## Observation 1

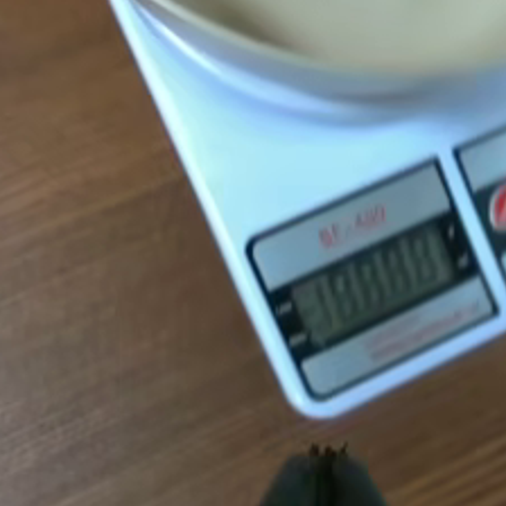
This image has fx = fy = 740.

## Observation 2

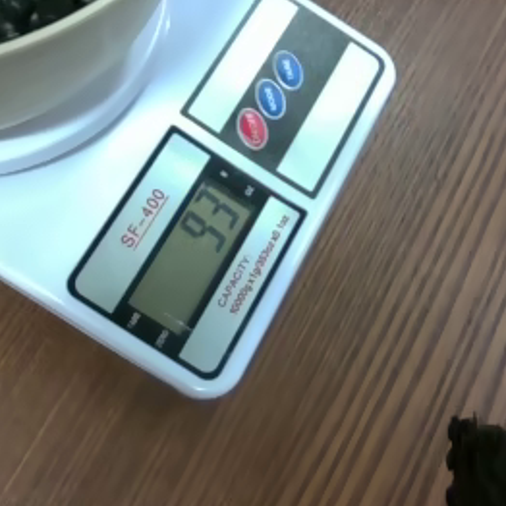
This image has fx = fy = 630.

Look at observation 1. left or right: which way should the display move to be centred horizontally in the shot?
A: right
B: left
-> B
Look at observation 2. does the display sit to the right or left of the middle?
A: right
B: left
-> B
